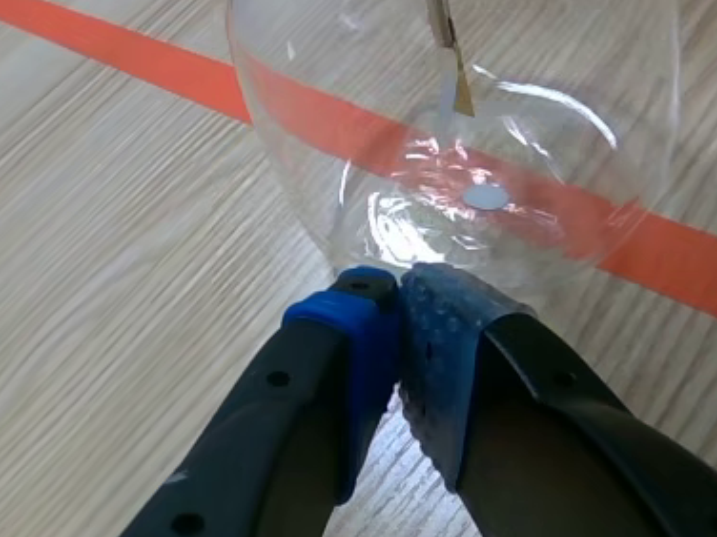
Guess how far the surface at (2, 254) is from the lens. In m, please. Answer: 0.25 m
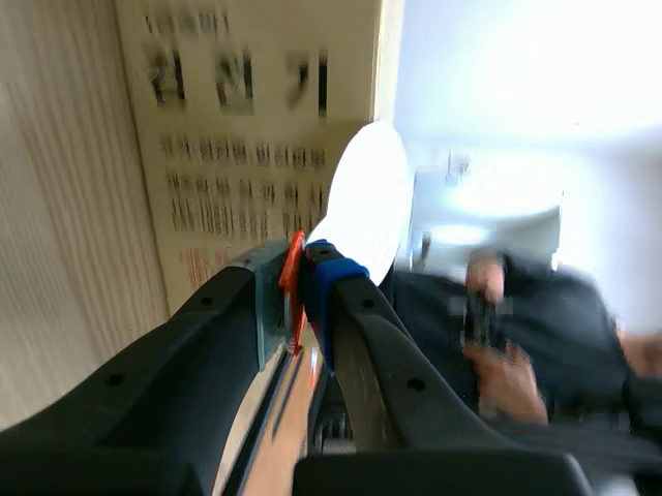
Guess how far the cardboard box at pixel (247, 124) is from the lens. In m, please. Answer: 0.15 m
